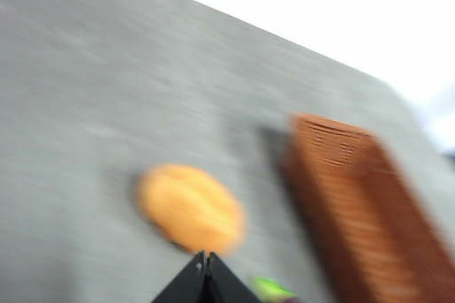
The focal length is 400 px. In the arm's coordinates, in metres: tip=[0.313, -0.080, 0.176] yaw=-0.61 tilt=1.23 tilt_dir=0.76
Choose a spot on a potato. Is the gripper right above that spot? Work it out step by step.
Potato: at (191, 208)
Spot straight below the gripper: below the image
Offset right in the image ≈ 0.049 m
Offset up in the image ≈ 0.141 m
Image right, in the arm's axes = (cos(yaw), sin(yaw)) = (cos(-0.61), sin(-0.61)) = (0.820, -0.573)
Image up, in the arm's axes = (-sin(yaw), cos(yaw)) = (0.573, 0.820)
Move = offset right × image right + offset up × image up = 0.049 × (0.820, -0.573) + 0.141 × (0.573, 0.820) = (0.121, 0.088) m
Goal = tip + move = (0.313, -0.080) + (0.121, 0.088) = (0.434, 0.008) m
Length of the move = √(0.121² + 0.088²) = 0.150 m
Lined up (within 0.02 m)? 0.150 ≥ 0.02, so no
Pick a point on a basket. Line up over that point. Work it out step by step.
Basket: at (367, 229)
Spot straight below the gripper: below the image
Offset right in the image ≈ 0.318 m
Offset up in the image ≈ 0.257 m
Image right, in the arm's axes = (cos(yaw), sin(yaw)) = (cos(-0.61), sin(-0.61)) = (0.820, -0.573)
Image up, in the arm's axes = (-sin(yaw), cos(yaw)) = (0.573, 0.820)
Move = offset right × image right + offset up × image up = 0.318 × (0.820, -0.573) + 0.257 × (0.573, 0.820) = (0.408, 0.029) m
Goal = tip + move = (0.313, -0.080) + (0.408, 0.029) = (0.721, -0.051) m
Length of the move = √(0.408² + 0.029²) = 0.409 m
Lined up before the move (within 0.02 m)? 0.409 ≥ 0.02, so no
